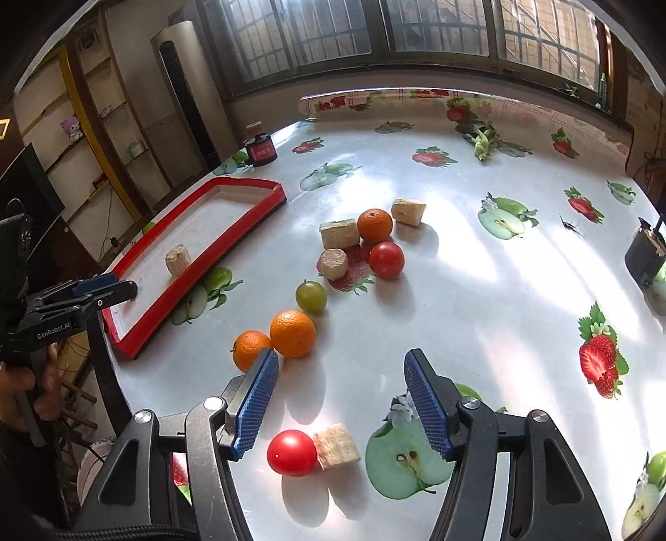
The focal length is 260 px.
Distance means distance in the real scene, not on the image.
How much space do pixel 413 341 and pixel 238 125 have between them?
92.73 inches

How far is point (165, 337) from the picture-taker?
23.5cm

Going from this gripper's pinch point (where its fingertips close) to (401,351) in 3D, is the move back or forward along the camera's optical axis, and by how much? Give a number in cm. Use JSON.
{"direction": "forward", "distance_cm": 5.4}

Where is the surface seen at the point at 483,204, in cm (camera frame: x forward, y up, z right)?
(27.0, 10.2, 17.7)

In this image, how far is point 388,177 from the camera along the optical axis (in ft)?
1.119

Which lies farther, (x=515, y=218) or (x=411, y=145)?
(x=411, y=145)

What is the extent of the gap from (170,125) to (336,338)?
227.9 cm

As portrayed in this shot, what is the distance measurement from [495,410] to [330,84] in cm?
171.1

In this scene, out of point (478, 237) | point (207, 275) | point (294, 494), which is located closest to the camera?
point (294, 494)

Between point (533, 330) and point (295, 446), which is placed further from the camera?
point (533, 330)

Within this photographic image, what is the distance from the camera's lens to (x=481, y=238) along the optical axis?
0.778 feet

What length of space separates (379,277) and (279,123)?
1.923m

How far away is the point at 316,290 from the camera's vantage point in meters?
0.208

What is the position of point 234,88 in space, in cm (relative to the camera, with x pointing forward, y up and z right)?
(154.6, 167.7, -89.2)

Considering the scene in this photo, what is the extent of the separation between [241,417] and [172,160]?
90.86 inches

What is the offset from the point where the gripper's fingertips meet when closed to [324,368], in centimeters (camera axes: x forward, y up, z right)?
(5.7, -2.5, -1.2)

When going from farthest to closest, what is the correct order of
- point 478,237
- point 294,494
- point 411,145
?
point 411,145, point 478,237, point 294,494

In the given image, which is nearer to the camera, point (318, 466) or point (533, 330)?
point (318, 466)

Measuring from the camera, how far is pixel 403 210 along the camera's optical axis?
0.251 m

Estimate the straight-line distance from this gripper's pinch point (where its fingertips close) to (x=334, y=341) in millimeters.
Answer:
71

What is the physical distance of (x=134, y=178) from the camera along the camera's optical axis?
1.413 metres

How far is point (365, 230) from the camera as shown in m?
0.245

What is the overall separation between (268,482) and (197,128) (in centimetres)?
215.5

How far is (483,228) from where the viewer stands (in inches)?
9.66

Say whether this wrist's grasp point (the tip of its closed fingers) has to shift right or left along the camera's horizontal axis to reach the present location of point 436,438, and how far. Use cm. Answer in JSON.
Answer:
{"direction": "right", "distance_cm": 3.1}

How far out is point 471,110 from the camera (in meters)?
0.437

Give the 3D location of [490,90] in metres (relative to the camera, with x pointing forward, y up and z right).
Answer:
(0.786, 0.936, 0.717)
